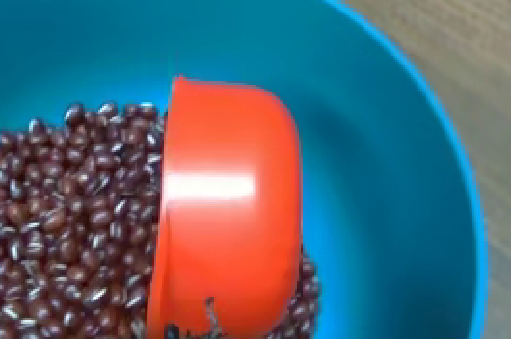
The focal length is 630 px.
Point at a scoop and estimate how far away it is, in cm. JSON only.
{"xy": [226, 220], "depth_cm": 12.3}
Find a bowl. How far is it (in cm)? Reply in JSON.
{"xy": [392, 133], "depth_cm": 18.0}
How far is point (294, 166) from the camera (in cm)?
13.2
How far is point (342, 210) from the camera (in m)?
0.206
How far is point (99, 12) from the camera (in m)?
0.204
